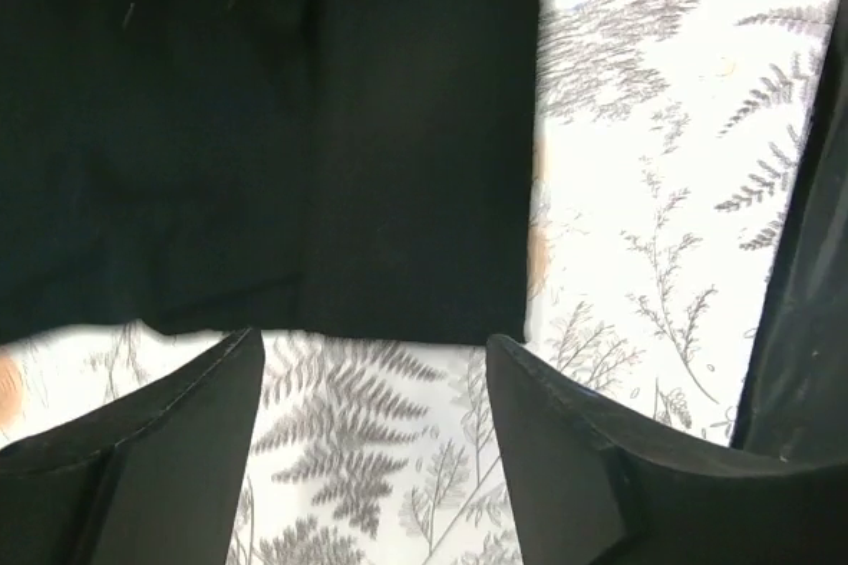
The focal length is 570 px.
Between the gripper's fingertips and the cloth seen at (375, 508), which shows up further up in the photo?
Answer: the gripper's fingertips
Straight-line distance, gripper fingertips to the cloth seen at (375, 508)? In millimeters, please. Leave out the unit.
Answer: 137
